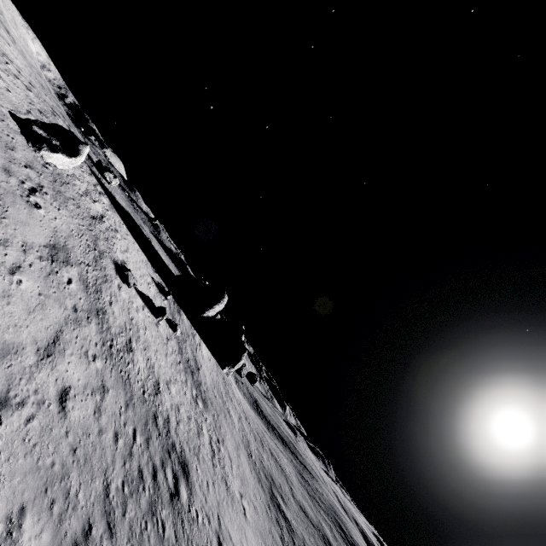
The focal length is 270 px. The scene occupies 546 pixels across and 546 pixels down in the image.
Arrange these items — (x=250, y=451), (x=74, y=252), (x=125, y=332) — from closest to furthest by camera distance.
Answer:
1. (x=74, y=252)
2. (x=125, y=332)
3. (x=250, y=451)

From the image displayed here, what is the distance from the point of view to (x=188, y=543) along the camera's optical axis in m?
12.6

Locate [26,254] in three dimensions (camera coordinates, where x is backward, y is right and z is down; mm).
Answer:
(-12203, -11002, -820)

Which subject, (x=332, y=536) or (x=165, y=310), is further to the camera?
(x=332, y=536)

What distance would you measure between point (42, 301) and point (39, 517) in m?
7.84

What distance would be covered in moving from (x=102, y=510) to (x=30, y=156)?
64.2ft

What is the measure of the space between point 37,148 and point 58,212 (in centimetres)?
572

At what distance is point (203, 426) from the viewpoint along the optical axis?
24.4 meters

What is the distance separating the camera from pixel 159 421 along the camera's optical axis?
16.6m

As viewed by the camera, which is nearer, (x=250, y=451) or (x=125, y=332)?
(x=125, y=332)

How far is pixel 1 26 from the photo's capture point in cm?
2750

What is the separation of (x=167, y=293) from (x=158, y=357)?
1258 cm

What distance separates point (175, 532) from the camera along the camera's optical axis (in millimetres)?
12117

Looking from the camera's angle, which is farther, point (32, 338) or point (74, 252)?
point (74, 252)

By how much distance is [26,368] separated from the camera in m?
9.18

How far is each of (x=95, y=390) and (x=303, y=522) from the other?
123ft

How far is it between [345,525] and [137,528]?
68.3 metres

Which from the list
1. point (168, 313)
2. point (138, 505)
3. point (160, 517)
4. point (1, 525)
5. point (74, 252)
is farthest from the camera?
point (168, 313)

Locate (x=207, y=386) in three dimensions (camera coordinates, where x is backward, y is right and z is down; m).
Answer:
(-33.34, -7.97, 13.91)

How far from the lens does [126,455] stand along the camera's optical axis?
1191 cm

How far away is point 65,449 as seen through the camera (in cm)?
902

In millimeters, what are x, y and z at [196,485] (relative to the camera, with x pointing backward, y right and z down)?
(-16719, -4676, 12983)

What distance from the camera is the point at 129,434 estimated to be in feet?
42.4
